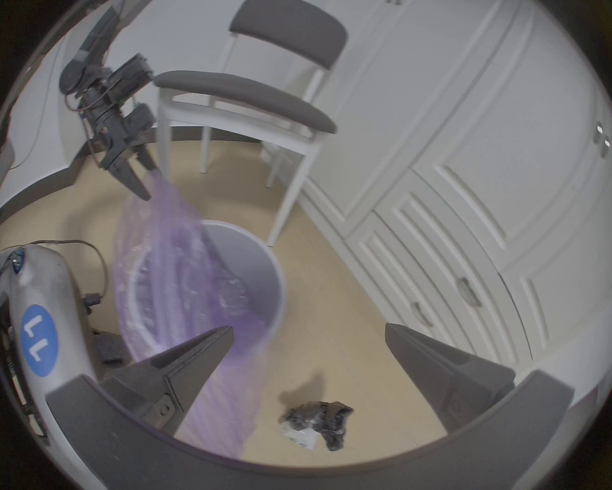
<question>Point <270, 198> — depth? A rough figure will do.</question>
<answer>Around 76 cm</answer>
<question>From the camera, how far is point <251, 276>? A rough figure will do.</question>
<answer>Around 33 cm</answer>
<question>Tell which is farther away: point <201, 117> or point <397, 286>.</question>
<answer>Point <397, 286></answer>
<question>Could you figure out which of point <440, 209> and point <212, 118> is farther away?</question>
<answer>Point <440, 209></answer>
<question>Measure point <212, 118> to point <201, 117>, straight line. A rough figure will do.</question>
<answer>Around 2 cm</answer>
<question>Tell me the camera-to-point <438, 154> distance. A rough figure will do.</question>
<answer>Around 34 cm</answer>
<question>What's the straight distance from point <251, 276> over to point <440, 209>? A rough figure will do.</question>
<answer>Around 52 cm</answer>
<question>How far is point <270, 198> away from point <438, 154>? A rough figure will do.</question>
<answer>Around 68 cm</answer>
